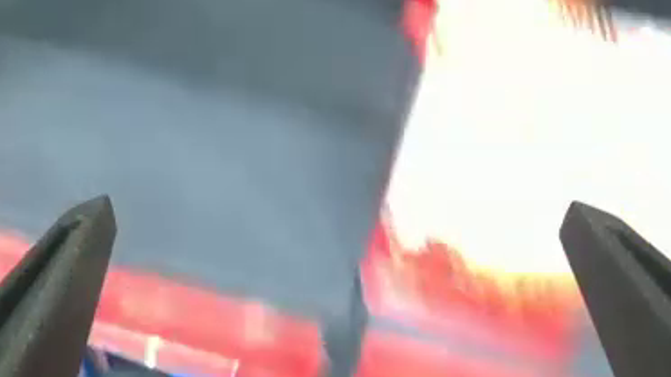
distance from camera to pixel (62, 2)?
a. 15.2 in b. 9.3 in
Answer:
a
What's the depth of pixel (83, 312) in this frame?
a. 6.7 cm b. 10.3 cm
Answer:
b
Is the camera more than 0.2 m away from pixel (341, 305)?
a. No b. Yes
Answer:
b
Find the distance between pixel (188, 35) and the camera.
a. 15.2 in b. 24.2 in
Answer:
a
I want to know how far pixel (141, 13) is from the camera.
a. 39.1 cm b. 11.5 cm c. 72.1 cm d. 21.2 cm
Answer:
a
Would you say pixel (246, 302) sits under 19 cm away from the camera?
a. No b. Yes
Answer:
a
